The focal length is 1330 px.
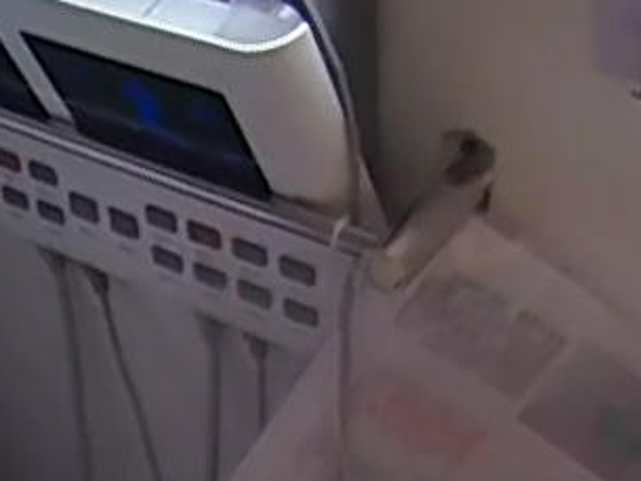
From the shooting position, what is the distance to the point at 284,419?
755 mm

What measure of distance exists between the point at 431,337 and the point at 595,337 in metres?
0.081

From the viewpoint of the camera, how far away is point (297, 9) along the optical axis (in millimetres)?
578

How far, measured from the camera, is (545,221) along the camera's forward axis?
0.635 metres

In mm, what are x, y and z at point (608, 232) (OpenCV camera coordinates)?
(133, -4, 627)

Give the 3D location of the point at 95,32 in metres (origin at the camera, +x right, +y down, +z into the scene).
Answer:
(-0.104, -0.096, 0.610)

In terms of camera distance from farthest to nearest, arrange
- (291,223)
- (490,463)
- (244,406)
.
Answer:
(244,406) > (490,463) > (291,223)

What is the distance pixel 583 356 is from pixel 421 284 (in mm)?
86

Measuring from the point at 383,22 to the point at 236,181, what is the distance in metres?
0.107

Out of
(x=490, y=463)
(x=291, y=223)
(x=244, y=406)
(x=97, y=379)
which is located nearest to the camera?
(x=291, y=223)

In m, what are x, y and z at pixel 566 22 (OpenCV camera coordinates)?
(0.103, -0.092, 0.574)

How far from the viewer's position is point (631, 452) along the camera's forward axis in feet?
2.225

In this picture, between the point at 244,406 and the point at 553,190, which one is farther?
the point at 244,406

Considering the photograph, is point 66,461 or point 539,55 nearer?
point 539,55

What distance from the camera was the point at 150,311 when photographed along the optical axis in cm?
83.0

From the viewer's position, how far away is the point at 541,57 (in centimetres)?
59.2

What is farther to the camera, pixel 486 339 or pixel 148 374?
pixel 148 374

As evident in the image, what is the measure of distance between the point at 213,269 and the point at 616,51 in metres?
0.263

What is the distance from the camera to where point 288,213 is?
0.651 metres

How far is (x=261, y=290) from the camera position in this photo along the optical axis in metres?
0.717

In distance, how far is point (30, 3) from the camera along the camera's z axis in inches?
24.42

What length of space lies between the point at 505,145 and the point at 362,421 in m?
0.187

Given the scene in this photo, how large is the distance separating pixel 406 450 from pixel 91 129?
0.245m
